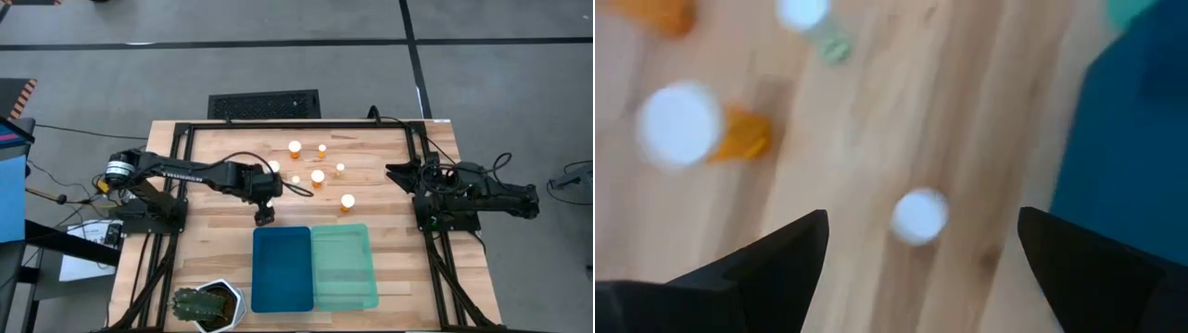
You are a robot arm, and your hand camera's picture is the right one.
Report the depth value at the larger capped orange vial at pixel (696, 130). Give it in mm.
154
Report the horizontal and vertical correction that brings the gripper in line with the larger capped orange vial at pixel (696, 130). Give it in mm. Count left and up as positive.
[112, 22]
